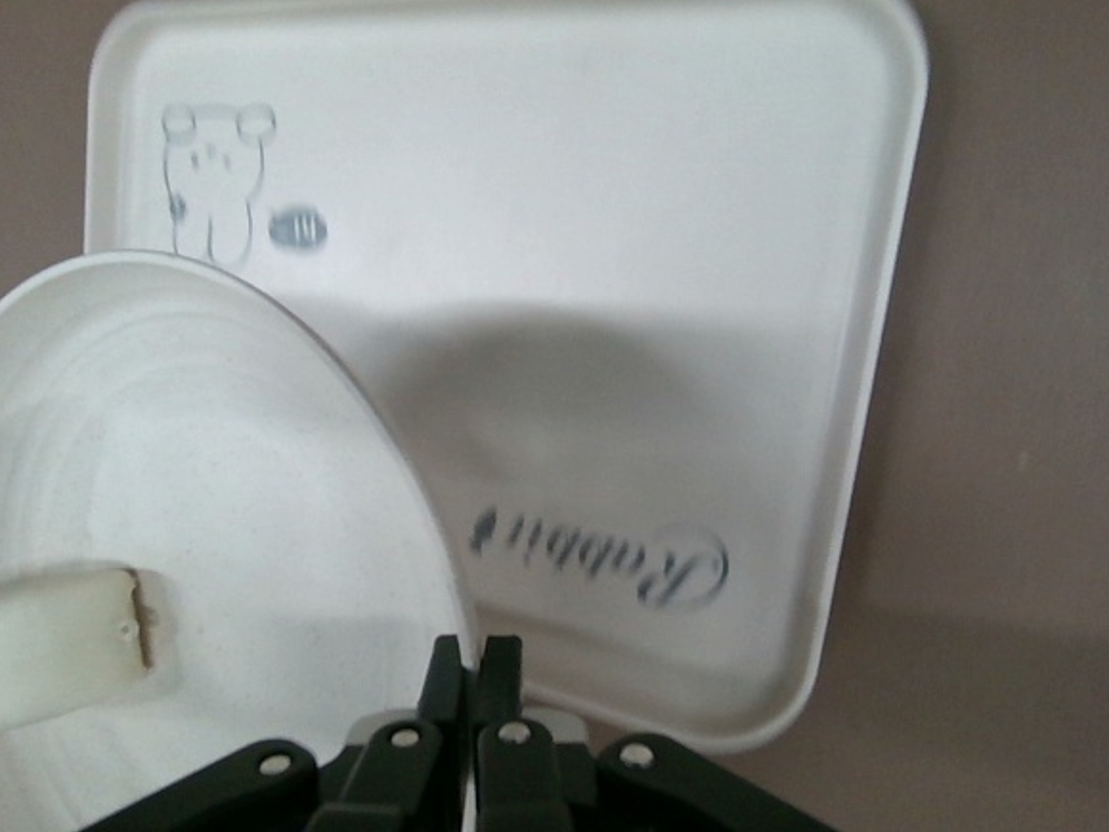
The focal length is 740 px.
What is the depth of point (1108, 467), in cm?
18.2
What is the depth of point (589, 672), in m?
0.241
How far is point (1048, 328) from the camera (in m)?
0.185
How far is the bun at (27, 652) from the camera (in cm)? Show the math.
True size ≈ 4.1 cm
Edge pixels: (10, 580), (45, 721)
Apparent size = √((45 - 10)² + (721 - 580)²) = 145 px
Depth = focal length × true size / apparent size = 740 × 4.1 / 145 = 20.9 cm
